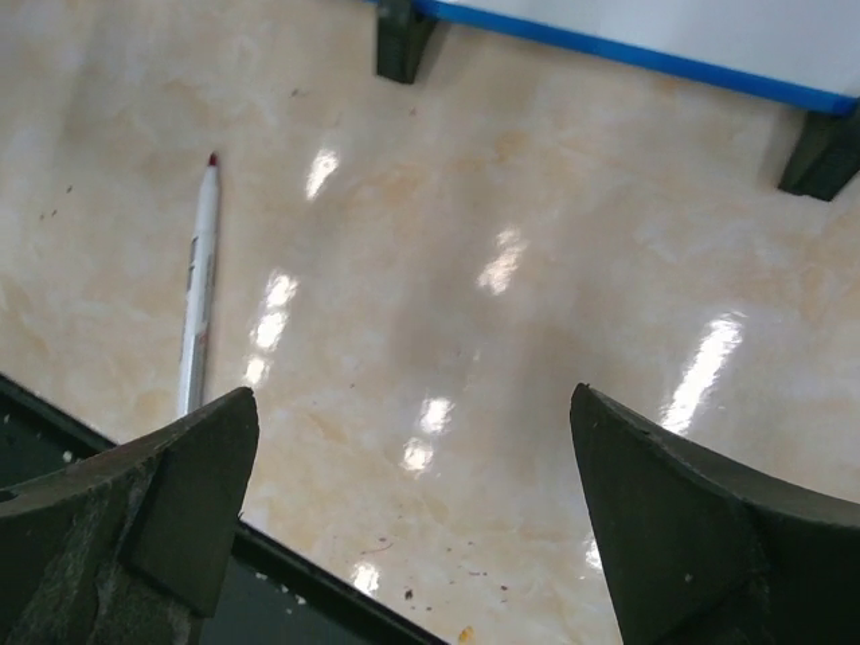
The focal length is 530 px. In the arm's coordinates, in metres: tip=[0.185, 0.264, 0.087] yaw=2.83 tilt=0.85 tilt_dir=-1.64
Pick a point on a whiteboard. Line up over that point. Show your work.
Whiteboard: at (781, 50)
Where the gripper would land: (466, 365)
Error right in the picture ≈ 0.101 m
Error up in the picture ≈ 0.101 m
Picture right, in the arm's axes = (cos(yaw), sin(yaw)) = (cos(2.83), sin(2.83)) = (-0.952, 0.307)
Picture up, in the arm's axes = (-sin(yaw), cos(yaw)) = (-0.307, -0.952)
Move = error right · picture right + error up · picture up = 0.101 · (-0.952, 0.307) + 0.101 · (-0.307, -0.952) = (-0.127, -0.065) m
New position = tip + move = (0.185, 0.264) + (-0.127, -0.065) = (0.058, 0.199) m
Length of the move = √((-0.127)² + (-0.065)²) = 0.143 m
Lined up before moving (within 0.02 m)? 0.143 ≥ 0.02, so no
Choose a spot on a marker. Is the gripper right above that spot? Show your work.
Marker: at (202, 269)
Where the gripper would land: (466, 365)
Error right in the picture ≈ -0.124 m
Error up in the picture ≈ 0.041 m
Picture right, in the arm's axes = (cos(yaw), sin(yaw)) = (cos(2.83), sin(2.83)) = (-0.952, 0.307)
Picture up, in the arm's axes = (-sin(yaw), cos(yaw)) = (-0.307, -0.952)
Move = error right · picture right + error up · picture up = -0.124 · (-0.952, 0.307) + 0.041 · (-0.307, -0.952) = (0.105, -0.077) m
New position = tip + move = (0.185, 0.264) + (0.105, -0.077) = (0.290, 0.187) m
Length of the move = √(0.105² + (-0.077)²) = 0.130 m
Lined up (within 0.02 m)? 0.130 ≥ 0.02, so no
